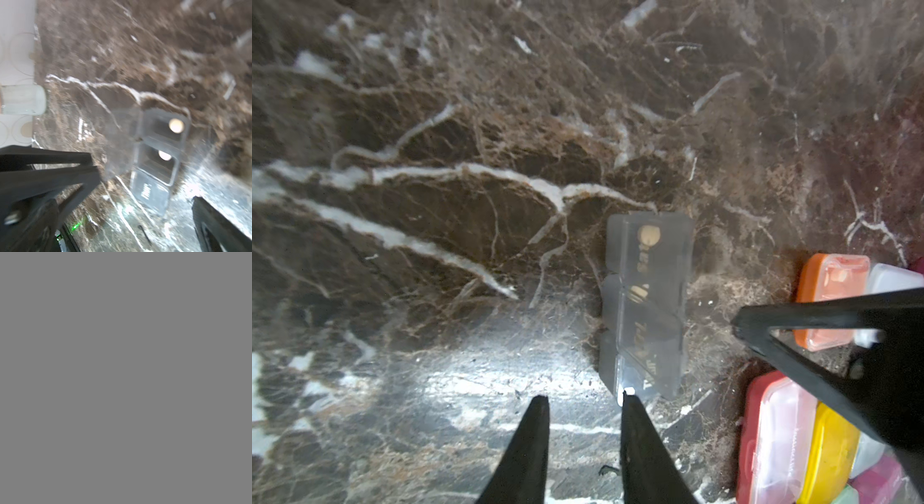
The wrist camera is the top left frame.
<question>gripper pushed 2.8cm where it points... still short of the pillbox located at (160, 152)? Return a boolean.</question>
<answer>True</answer>
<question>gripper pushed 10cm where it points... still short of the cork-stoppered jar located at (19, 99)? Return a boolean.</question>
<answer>True</answer>
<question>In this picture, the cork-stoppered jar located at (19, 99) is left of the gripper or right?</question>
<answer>left</answer>
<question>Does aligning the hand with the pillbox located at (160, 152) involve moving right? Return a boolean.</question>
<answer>True</answer>
